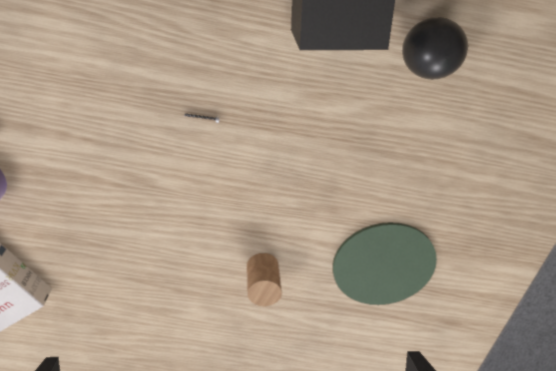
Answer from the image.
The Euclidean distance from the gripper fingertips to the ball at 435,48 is 24 centimetres.
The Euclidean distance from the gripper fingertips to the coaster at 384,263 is 32 centimetres.
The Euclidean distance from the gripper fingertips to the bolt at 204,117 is 24 centimetres.
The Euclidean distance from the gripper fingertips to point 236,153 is 25 centimetres.
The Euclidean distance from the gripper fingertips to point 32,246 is 34 centimetres.
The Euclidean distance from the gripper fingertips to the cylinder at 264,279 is 26 centimetres.
